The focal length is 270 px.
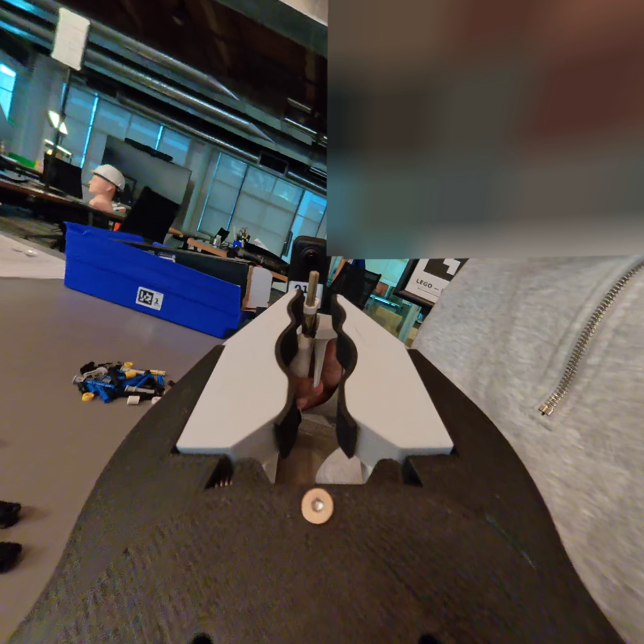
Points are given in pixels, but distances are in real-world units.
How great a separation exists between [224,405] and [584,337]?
19.6 cm

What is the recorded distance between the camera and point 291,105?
3.99m

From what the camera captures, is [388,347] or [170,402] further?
[388,347]

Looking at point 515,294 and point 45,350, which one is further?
point 45,350

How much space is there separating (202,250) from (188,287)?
146.2cm

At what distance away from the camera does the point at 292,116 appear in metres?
4.12

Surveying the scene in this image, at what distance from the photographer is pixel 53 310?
35.3cm

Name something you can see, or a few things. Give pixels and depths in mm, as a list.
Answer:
- blue bin (150, 278): 443 mm
- white bush (311, 307): 149 mm
- axle (313, 280): 144 mm

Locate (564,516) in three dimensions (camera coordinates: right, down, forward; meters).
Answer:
(0.114, 0.091, 0.126)

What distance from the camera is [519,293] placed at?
21.3 centimetres

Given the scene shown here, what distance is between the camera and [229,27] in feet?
10.40

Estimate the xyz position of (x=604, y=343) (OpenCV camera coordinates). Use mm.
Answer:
(151, 12, 144)

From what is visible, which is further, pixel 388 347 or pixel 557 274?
pixel 557 274

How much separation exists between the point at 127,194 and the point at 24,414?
421.6cm

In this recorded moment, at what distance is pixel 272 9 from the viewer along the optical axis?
2.07 meters

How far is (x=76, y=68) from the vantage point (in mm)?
1918

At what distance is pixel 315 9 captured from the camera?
2003 mm

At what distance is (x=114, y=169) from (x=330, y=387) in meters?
3.15
